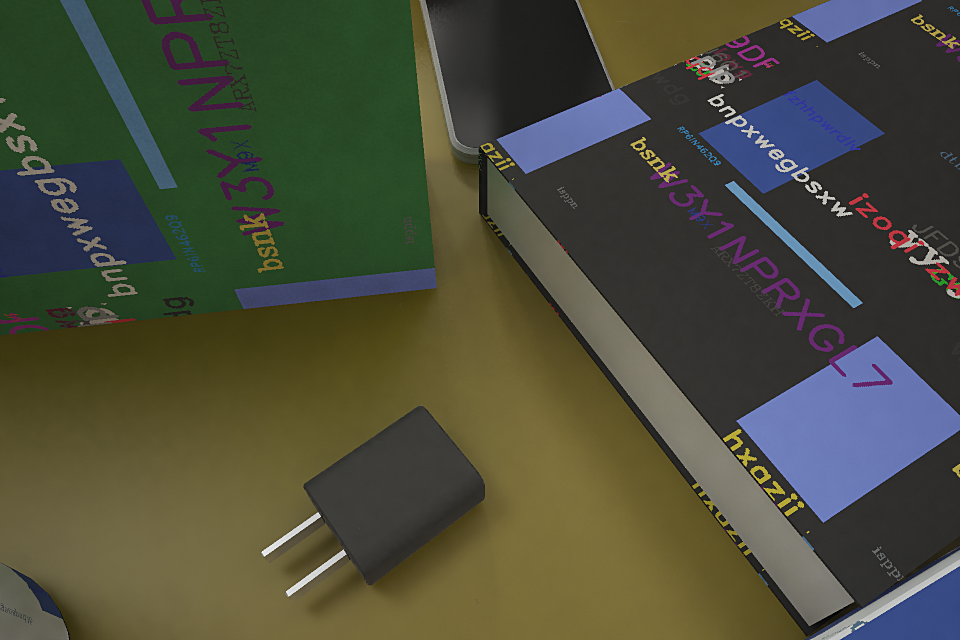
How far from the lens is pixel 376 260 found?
23.6 centimetres

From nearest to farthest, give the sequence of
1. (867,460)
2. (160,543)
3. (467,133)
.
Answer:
1. (867,460)
2. (160,543)
3. (467,133)

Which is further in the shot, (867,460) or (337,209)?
(337,209)

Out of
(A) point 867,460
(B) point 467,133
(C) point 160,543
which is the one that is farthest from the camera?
(B) point 467,133

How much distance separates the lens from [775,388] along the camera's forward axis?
19.3cm

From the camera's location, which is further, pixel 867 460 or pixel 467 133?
pixel 467 133

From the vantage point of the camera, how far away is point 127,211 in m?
0.20

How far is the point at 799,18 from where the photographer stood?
28.0 centimetres

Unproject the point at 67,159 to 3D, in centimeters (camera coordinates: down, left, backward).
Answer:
(-4.1, 10.4, -18.6)

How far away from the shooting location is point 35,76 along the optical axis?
166 millimetres

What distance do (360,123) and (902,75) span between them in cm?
19.8

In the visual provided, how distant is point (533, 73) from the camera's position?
0.994 ft

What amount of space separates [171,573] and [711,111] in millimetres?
222

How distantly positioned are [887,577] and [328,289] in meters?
0.18

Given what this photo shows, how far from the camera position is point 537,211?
0.746ft

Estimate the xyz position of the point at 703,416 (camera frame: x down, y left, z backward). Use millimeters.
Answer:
(25, -57, -189)

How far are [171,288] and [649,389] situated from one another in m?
0.15

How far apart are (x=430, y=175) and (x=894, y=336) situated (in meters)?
0.17

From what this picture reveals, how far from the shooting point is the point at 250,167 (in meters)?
0.20

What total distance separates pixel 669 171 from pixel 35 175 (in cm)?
18.2

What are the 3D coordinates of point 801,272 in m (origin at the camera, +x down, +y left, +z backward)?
(-0.014, -0.093, -0.214)

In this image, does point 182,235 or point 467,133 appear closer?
point 182,235

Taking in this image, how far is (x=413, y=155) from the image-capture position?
0.20 meters
